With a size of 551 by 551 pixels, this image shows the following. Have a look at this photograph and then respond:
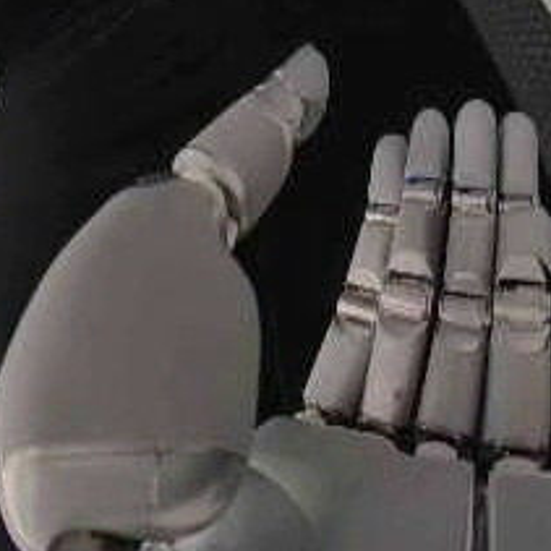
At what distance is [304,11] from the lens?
749 mm

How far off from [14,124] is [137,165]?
0.70 metres

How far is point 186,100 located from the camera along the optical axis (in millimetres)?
796

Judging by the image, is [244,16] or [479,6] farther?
[244,16]

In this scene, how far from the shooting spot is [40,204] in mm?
907

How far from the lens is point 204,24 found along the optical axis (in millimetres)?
830

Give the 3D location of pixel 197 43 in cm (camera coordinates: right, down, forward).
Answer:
(-20.4, -46.9, 82.4)

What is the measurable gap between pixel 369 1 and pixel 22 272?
1.08 m

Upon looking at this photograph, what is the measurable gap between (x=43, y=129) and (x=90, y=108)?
0.732 feet

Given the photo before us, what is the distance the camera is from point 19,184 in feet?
3.17

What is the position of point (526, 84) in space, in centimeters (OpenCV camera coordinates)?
(21.7, -12.6, 24.5)

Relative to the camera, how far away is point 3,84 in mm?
1153

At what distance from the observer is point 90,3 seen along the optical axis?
3.399ft

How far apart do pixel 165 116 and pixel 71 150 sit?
0.33 m

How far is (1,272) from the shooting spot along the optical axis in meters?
0.93

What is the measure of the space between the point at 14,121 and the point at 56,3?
0.41 metres

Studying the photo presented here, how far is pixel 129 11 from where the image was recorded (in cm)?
94.4

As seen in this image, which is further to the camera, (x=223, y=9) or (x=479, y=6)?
(x=223, y=9)

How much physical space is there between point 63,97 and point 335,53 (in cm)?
84.7

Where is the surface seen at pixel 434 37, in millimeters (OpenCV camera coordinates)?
(331, -387, 630)
